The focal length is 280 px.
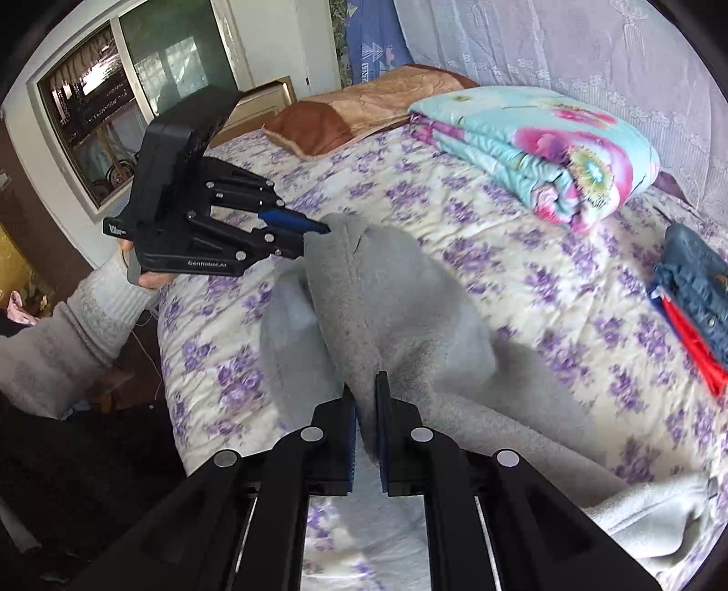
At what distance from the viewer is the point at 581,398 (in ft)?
0.678

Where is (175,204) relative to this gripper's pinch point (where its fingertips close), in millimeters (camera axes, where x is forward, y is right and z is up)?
(24, -135, 110)

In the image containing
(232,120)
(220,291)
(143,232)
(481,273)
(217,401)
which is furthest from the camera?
(232,120)

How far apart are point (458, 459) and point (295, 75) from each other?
171.8 cm

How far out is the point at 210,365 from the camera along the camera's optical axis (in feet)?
0.910

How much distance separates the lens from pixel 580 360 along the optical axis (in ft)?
0.749

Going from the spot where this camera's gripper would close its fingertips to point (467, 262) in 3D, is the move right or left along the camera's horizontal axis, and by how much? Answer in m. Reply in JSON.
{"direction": "right", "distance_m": 0.117}

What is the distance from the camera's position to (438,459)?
0.215ft

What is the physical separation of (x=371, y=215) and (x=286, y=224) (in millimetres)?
201

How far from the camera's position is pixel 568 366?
9.01 inches

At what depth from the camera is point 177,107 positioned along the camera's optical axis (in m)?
0.096

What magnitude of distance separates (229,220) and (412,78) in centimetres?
62.7

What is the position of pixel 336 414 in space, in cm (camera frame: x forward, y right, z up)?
(9.5, -1.0, -3.7)

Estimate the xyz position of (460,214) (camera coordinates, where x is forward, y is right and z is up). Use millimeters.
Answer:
(363, 133, 135)

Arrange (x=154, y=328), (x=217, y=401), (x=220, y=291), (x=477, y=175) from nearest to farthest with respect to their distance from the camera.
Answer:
1. (x=217, y=401)
2. (x=220, y=291)
3. (x=477, y=175)
4. (x=154, y=328)

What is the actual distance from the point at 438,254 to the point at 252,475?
0.311 meters

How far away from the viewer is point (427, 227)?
357 millimetres

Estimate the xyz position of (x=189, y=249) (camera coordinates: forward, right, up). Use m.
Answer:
(0.155, -0.116, 0.040)

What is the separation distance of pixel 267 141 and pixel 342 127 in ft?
0.893

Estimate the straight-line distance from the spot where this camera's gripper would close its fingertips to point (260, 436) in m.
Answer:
0.158

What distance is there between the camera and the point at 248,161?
586 millimetres

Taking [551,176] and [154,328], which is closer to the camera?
[551,176]

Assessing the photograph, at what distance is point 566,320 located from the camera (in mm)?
255

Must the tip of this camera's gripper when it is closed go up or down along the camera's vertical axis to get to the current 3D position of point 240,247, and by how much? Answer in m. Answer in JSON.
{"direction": "up", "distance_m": 0.080}

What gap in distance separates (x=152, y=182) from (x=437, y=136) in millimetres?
525

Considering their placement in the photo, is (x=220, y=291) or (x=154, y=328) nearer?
(x=220, y=291)

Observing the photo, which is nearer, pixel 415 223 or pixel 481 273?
pixel 481 273
